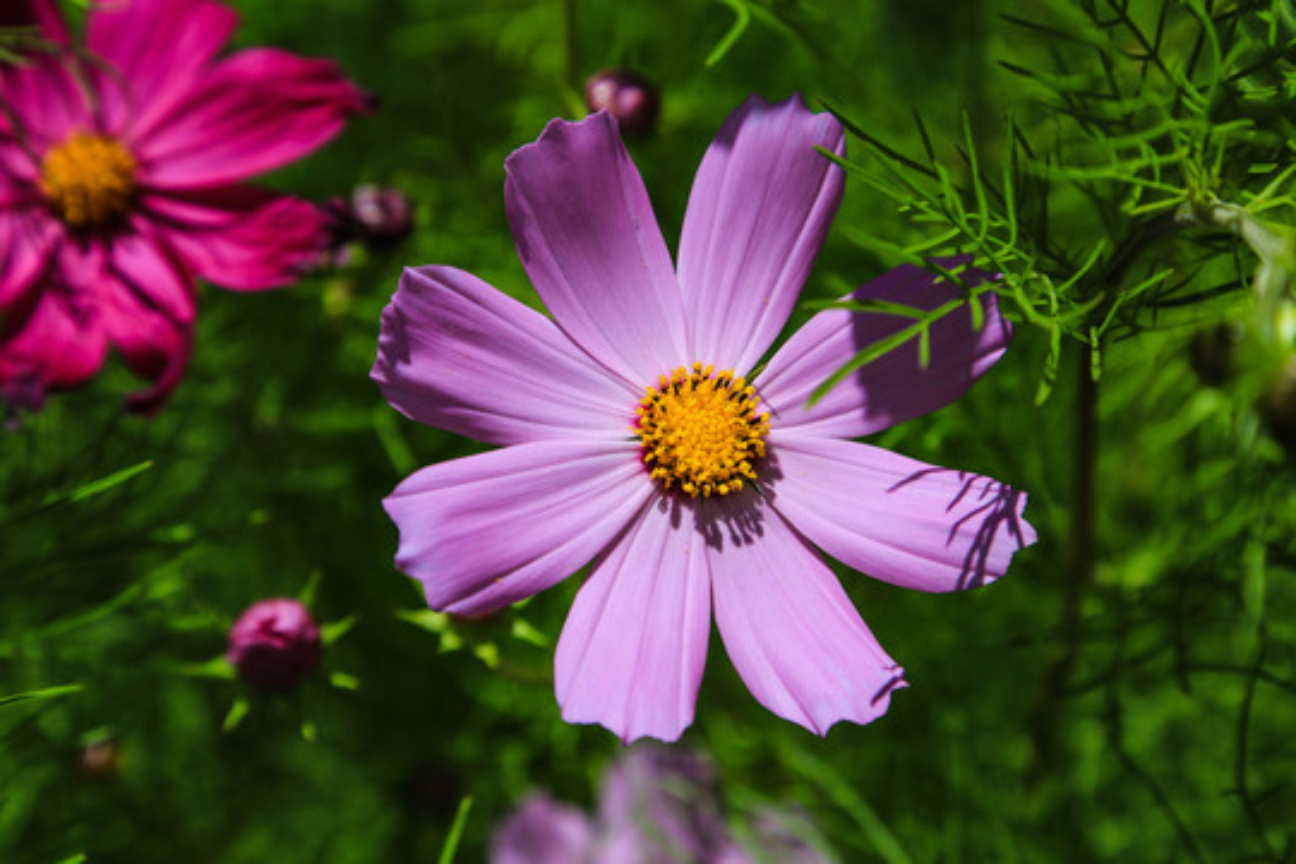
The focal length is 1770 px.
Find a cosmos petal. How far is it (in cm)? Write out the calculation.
Position in the image: (757, 226)
Opposite edges: (716, 366), (795, 97)
Size in pixels = sqrt((795 - 716)^2 + (366 - 97)^2) = 280 px
Real size: about 3.1 cm
Distance from the camera = focal length * real size / size in pixels = 1770 * 3.1 / 280 = 19.6 cm
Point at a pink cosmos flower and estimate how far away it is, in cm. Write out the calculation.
Position in the image: (685, 430)
Opposite edges: (507, 162), (901, 685)
Size in pixels = sqrt((901 - 507)^2 + (685 - 162)^2) = 655 px
Real size: about 7.2 cm
Distance from the camera = focal length * real size / size in pixels = 1770 * 7.2 / 655 = 19.5 cm
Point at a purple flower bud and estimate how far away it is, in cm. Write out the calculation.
Position in the image: (274, 644)
Opposite edges: (241, 675), (308, 613)
Size in pixels = sqrt((308 - 241)^2 + (675 - 613)^2) = 91 px
Real size: about 1.1 cm
Distance from the camera = focal length * real size / size in pixels = 1770 * 1.1 / 91 = 21.4 cm
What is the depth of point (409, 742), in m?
0.301
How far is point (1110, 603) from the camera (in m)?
0.242
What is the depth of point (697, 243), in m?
0.200
